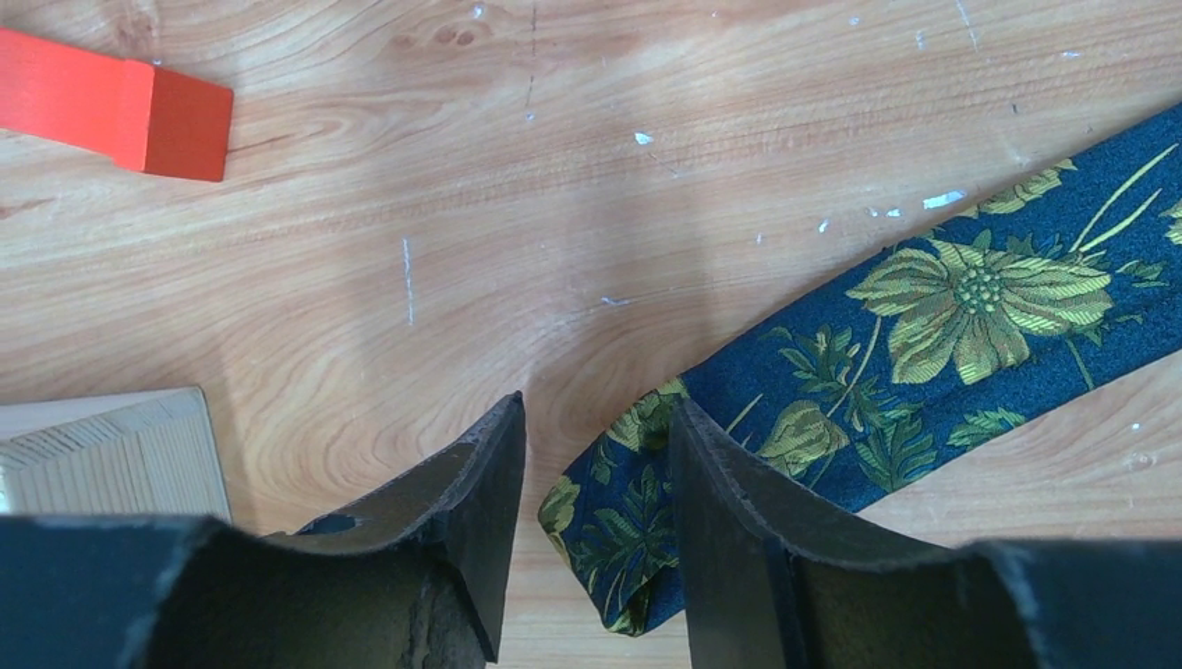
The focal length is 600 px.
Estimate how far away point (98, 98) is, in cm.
15.5
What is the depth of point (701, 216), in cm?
14.5
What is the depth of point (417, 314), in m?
0.16
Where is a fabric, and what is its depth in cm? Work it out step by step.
Position in the image: (1015, 307)
Edge pixels: (840, 276), (940, 464)
Apparent size = sqrt((940 - 840)^2 + (464 - 276)^2) = 213 px
Actual size: about 4.9 cm
Distance = focal length * actual size / apparent size = 600 * 4.9 / 213 = 13.8 cm
